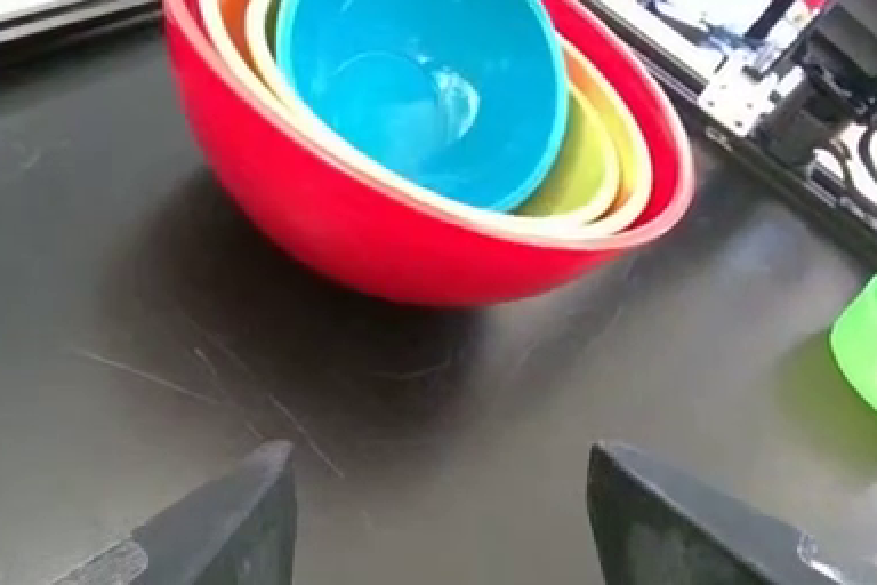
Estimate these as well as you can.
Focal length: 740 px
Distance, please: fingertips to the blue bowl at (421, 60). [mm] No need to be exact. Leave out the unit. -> 341
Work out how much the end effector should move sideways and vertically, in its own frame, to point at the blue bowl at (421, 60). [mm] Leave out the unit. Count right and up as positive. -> 14, 66
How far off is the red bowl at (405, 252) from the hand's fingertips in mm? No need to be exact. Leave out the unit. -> 186
